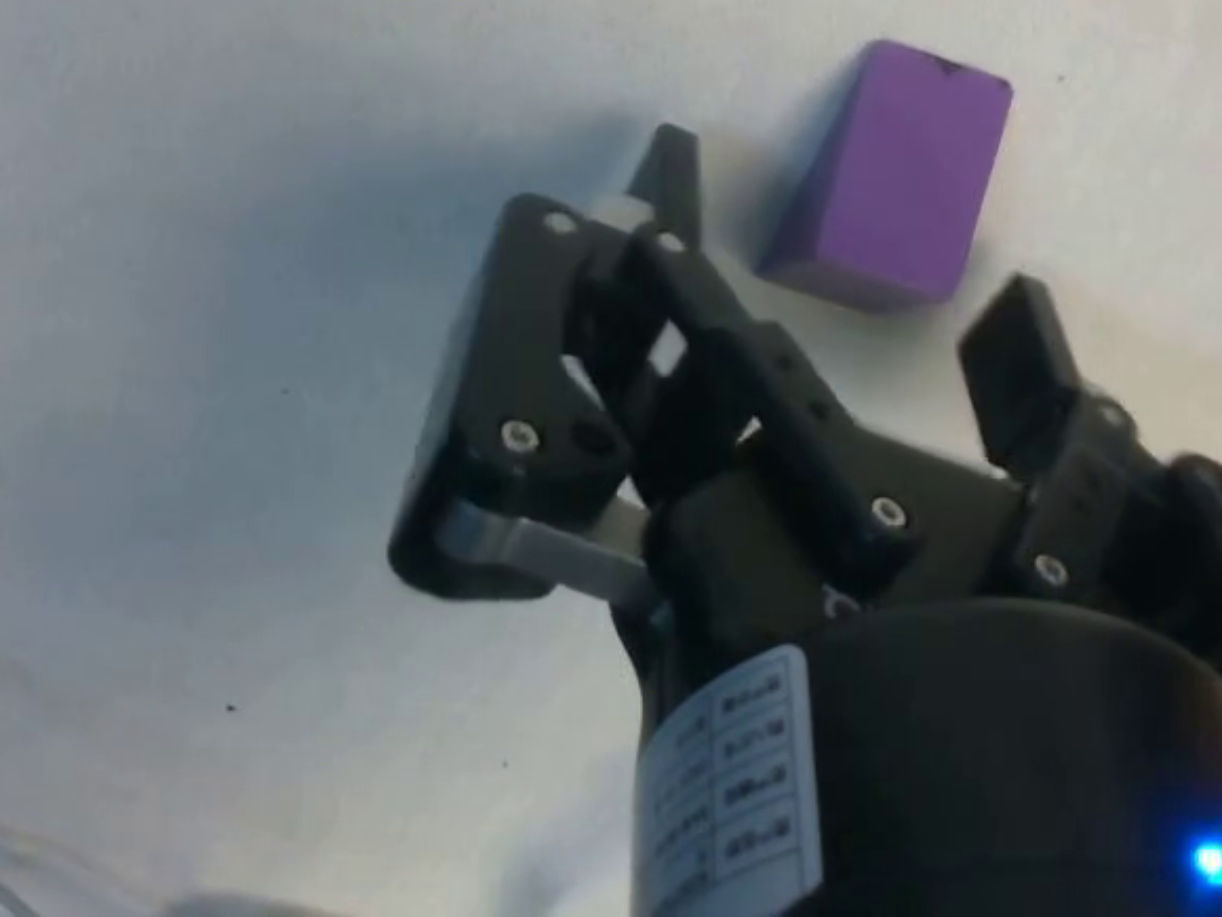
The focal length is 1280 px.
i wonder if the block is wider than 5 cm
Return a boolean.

False

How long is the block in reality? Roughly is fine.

5 cm.

